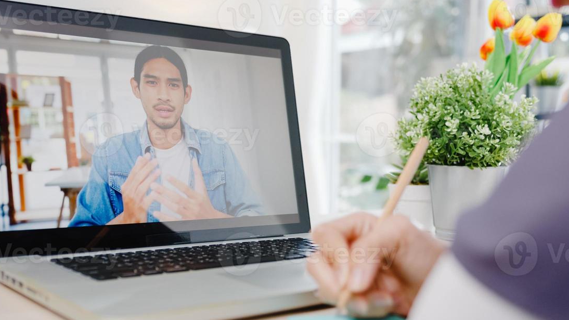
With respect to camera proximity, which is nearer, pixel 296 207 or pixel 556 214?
pixel 556 214

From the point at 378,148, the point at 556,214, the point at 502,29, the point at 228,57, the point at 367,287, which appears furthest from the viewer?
the point at 378,148

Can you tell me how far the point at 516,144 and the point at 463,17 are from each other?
282 centimetres

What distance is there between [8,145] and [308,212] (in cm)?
44

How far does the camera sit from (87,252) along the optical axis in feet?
2.51

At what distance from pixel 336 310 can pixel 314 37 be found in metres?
3.29

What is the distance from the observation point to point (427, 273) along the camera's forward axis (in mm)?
496

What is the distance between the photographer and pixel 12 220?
0.74 m

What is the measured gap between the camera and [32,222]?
0.75 m

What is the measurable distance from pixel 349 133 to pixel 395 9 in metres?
0.92

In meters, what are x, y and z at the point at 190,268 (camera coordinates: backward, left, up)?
(-0.63, 0.10, -0.12)

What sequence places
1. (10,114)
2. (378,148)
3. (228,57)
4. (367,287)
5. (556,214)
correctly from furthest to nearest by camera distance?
(378,148)
(228,57)
(10,114)
(367,287)
(556,214)

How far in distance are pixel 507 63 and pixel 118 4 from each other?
8.91ft

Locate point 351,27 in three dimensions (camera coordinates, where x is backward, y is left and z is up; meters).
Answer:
(-3.93, -0.48, 0.94)

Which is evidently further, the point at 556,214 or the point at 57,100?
the point at 57,100

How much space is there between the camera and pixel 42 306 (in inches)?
22.7

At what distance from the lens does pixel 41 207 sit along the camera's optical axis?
0.76 metres

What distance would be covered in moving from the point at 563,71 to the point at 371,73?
1431 mm

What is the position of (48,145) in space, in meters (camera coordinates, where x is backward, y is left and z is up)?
(-0.79, 0.31, 0.02)

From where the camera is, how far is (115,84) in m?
0.84

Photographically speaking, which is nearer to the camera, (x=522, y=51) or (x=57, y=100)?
(x=57, y=100)

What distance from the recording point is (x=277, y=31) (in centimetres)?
387

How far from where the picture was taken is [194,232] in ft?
2.74
